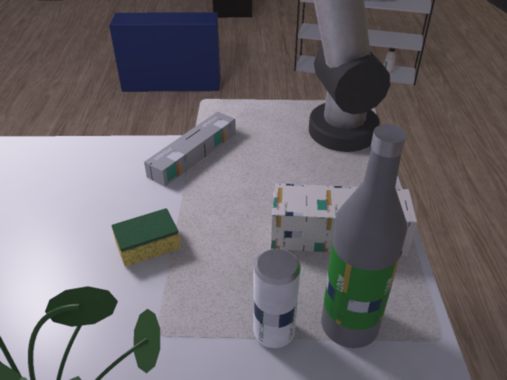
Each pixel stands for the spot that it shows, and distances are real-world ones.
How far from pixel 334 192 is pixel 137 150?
404 mm

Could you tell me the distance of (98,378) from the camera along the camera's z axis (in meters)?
0.455

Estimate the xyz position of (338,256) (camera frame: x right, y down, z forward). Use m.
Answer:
(0.094, 0.073, 0.561)

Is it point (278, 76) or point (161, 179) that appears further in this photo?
point (278, 76)

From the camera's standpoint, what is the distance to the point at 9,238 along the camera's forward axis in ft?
2.588

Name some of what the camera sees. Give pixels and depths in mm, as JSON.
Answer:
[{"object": "sponge", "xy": [146, 237], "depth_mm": 737}, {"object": "can", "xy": [276, 297], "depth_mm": 571}]

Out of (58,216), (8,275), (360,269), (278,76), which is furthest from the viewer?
(278,76)

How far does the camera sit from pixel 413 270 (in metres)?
0.740

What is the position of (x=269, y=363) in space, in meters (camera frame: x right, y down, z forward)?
(0.020, 0.214, 0.628)

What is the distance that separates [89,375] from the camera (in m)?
0.616

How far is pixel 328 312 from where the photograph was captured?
632 millimetres

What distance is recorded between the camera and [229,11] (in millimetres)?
3234

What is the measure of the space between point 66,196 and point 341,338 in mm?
513

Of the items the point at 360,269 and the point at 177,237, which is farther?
the point at 177,237

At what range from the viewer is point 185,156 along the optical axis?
2.934 ft

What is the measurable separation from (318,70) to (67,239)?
524 millimetres

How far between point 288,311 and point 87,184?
1.524 ft

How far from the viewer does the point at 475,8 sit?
338.1 cm
